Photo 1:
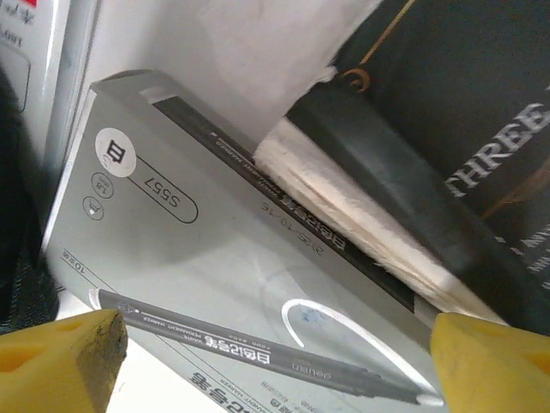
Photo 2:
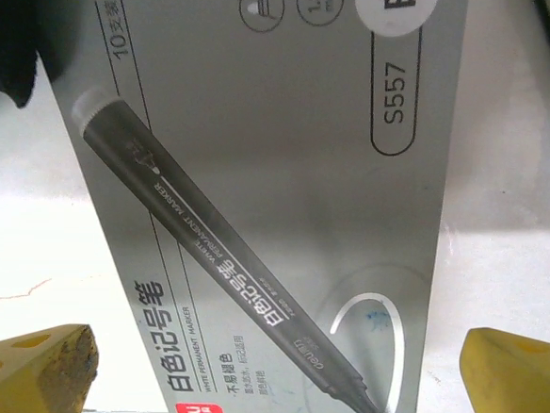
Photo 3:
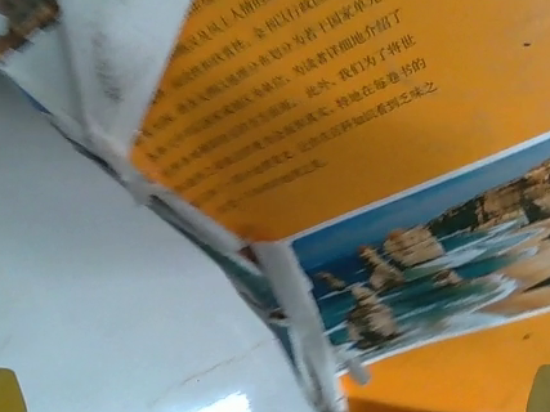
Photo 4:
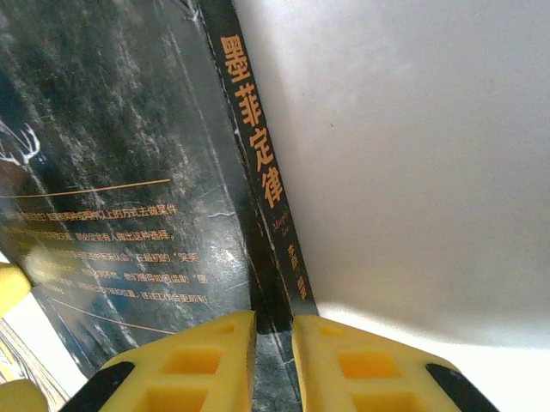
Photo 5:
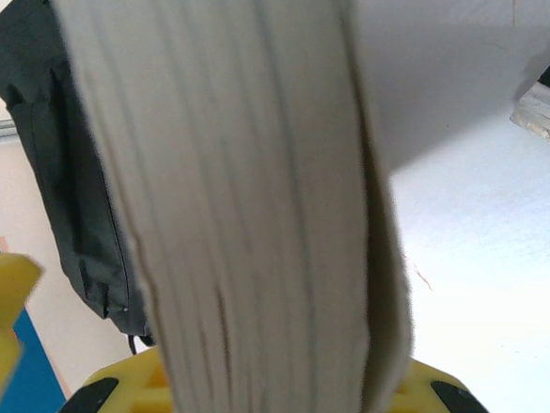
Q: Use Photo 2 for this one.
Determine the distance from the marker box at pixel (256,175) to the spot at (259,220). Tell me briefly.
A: Somewhere around 0.4 in.
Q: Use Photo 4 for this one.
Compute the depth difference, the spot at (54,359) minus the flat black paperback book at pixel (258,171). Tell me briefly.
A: 6.5 in.
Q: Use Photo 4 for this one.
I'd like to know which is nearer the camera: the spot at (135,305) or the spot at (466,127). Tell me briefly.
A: The spot at (466,127) is in front.
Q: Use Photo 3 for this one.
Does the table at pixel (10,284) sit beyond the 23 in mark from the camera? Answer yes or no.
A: no
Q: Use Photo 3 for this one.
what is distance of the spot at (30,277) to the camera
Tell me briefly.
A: The camera is 10.7 in from the spot at (30,277).
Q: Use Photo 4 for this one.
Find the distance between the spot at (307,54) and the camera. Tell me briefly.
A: It's about 2.6 in away.
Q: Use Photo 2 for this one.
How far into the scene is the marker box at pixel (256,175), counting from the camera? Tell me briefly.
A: Roughly 3.2 in from the viewpoint.
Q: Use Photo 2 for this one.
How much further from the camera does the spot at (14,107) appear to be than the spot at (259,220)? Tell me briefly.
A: 1.2 in more distance.
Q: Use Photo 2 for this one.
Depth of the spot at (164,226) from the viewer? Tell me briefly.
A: 3.5 in or so.
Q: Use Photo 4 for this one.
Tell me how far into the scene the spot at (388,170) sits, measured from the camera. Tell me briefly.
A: The depth is 2.8 in.
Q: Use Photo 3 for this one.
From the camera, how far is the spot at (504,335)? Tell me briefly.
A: Close to 5.4 in.
